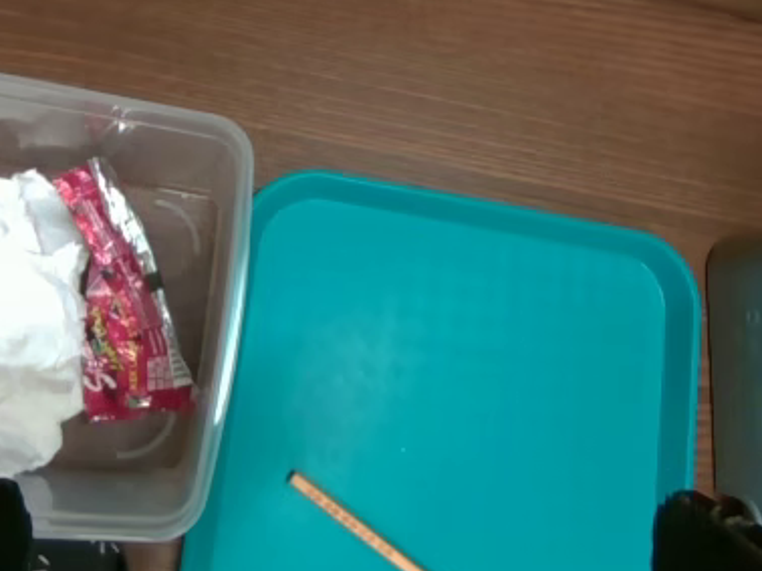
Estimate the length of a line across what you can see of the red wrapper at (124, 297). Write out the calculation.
Real size ~ 13.2 cm
Opposite edges: (106, 166), (141, 414)
Size in the image = sqrt((141 - 106)**2 + (414 - 166)**2) = 250 px
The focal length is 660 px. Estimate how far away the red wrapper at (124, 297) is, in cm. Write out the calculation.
Distance = focal length * real size / size in the image = 660 * 13.2 / 250 = 34.8 cm
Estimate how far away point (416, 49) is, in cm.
43.1
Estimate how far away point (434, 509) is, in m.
0.388
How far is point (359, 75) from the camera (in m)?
0.420
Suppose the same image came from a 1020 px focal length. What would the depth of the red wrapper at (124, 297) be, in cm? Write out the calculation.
Distance = focal length * real size / size in the image = 1020 * 13.2 / 250 = 53.9 cm
